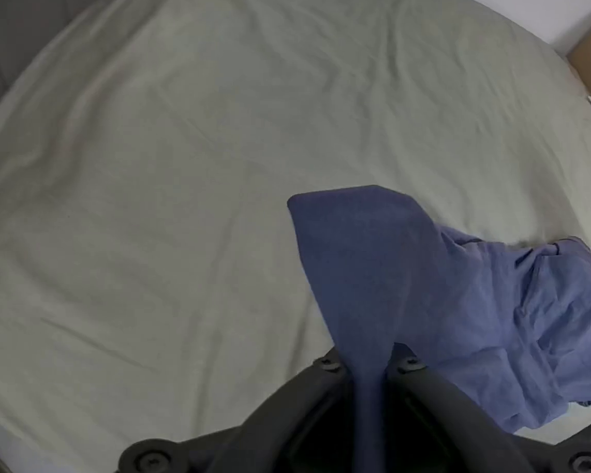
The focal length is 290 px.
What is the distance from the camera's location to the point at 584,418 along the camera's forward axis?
187mm

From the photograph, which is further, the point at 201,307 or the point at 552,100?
the point at 552,100

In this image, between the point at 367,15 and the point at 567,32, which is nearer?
the point at 367,15

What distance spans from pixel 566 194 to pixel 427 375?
0.455 metres

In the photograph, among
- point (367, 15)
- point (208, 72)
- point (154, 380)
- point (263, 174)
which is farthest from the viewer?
point (367, 15)

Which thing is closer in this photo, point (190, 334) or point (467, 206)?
point (190, 334)

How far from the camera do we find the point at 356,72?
1.083 feet

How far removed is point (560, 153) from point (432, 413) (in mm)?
550

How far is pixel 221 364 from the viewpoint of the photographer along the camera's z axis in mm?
195

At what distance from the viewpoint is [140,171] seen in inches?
9.59

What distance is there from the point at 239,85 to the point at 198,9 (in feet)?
0.683

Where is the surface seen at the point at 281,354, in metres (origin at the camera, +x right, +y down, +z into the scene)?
(-0.013, 0.084, 0.202)

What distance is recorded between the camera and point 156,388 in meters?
0.182

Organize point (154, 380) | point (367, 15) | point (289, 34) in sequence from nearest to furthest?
point (154, 380), point (289, 34), point (367, 15)

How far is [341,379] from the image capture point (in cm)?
8.3

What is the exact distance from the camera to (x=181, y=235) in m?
0.227

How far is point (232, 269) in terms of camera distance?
222mm

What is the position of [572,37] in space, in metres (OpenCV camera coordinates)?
(1.068, -0.834, 0.619)

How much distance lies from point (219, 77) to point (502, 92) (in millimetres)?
465

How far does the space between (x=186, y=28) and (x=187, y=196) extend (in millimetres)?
269

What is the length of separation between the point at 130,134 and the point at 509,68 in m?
0.698

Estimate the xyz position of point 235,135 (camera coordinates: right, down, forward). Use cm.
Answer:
(-6.0, -9.3, 26.8)

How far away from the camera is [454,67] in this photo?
15.09 inches
